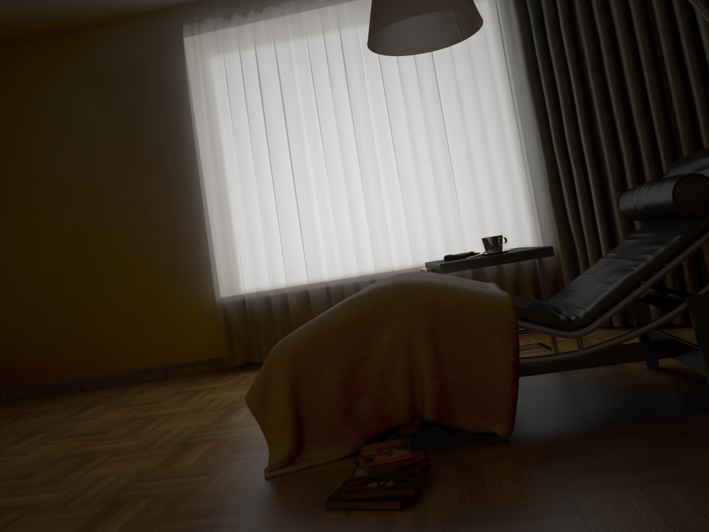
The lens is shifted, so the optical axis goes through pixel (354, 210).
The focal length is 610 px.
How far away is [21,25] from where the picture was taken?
13.4 feet

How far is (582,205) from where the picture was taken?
11.1 ft

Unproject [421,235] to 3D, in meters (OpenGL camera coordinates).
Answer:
(0.41, -0.15, -3.77)

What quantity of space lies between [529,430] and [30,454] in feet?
6.76

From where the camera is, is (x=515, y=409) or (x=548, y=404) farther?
(x=548, y=404)

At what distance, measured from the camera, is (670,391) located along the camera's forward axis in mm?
2042

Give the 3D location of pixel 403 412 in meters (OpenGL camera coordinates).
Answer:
(0.15, -0.61, -1.85)

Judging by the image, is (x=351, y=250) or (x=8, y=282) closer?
(x=351, y=250)

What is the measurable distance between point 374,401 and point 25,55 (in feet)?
12.3

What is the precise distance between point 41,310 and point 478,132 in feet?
10.3

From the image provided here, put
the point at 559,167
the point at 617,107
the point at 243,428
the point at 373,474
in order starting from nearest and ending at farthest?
the point at 373,474 → the point at 243,428 → the point at 617,107 → the point at 559,167

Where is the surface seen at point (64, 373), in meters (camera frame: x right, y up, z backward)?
(-1.96, -1.09, -4.13)

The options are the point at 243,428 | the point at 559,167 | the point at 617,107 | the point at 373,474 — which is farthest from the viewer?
the point at 559,167

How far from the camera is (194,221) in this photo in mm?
4055

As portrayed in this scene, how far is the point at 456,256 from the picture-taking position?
2880 millimetres

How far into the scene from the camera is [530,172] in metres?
3.66

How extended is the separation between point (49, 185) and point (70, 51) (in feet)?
3.08

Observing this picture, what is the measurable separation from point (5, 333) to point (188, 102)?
6.68ft

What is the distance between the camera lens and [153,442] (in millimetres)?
2452

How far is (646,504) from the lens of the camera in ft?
4.24

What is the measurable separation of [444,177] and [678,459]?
241 centimetres

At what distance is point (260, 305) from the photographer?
12.7ft

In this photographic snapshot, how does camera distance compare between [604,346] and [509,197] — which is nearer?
[604,346]
